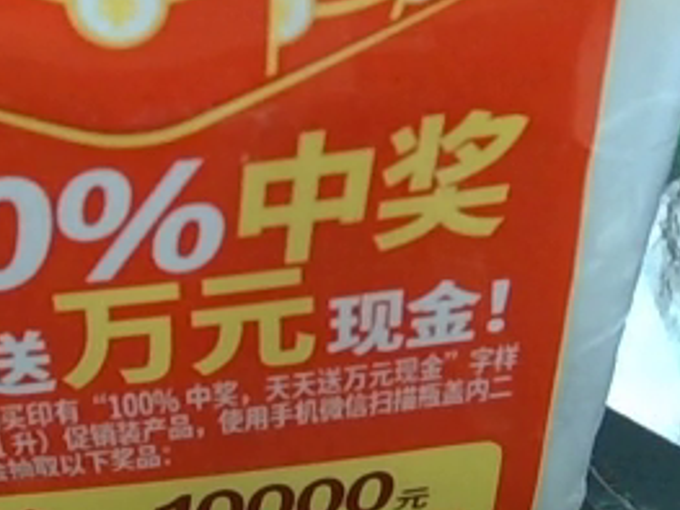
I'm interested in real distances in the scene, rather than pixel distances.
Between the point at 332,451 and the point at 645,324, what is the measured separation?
42.7 centimetres

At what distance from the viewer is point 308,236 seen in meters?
0.060

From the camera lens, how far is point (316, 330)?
0.065m

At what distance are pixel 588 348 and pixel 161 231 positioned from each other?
1.26 inches

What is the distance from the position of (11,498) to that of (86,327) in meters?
0.016

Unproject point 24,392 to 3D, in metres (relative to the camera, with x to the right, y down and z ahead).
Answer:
(-0.020, 0.009, 0.064)

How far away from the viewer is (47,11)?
5.0 cm

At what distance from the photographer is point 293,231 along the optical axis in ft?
0.197

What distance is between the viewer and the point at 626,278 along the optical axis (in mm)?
70

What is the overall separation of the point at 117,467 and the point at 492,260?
0.029m

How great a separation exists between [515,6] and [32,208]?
29 mm

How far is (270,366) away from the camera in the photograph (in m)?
0.066

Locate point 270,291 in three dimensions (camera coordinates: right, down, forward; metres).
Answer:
(-0.004, 0.002, 0.062)

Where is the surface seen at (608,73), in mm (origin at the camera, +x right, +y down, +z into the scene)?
(15, -10, 59)

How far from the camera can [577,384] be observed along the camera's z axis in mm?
74

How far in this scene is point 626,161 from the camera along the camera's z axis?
6.3cm

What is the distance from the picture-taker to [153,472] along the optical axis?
69 millimetres
